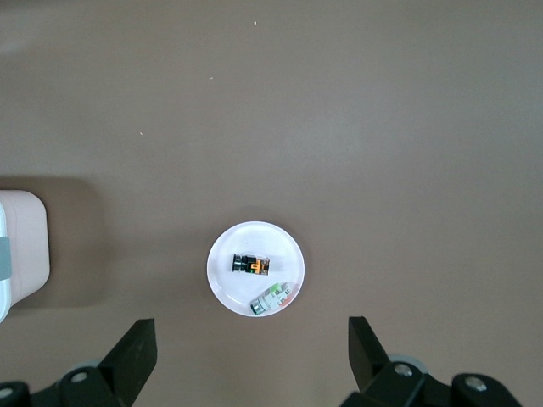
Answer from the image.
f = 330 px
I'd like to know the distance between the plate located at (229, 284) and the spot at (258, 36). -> approximately 46.7 centimeters
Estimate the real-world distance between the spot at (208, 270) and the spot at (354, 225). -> approximately 29.0 centimeters
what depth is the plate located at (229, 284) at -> approximately 63.5 centimeters
